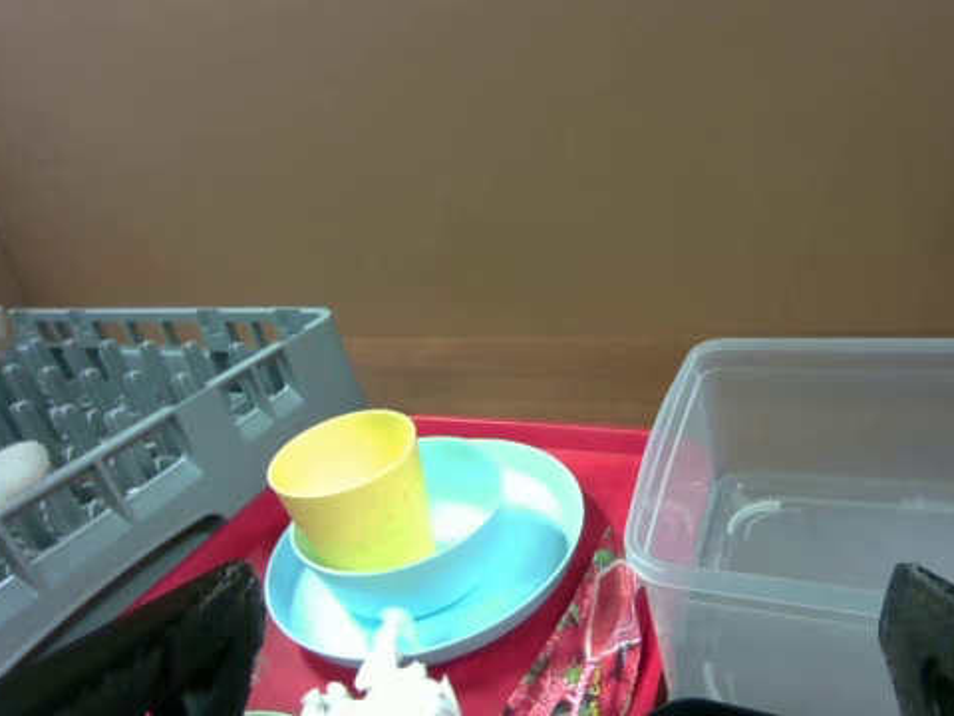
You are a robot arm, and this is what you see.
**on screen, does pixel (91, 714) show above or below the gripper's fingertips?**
Below

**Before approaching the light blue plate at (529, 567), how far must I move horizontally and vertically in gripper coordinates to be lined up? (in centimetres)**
left: 2.5, down: 18.3

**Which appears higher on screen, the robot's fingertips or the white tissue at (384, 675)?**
The robot's fingertips

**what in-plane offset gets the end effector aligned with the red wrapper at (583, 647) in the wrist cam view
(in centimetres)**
right: 0.4, down: 17.8

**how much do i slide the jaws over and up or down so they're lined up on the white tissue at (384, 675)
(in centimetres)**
left: 8.2, down: 17.0

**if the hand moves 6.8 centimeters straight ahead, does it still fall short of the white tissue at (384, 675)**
Yes

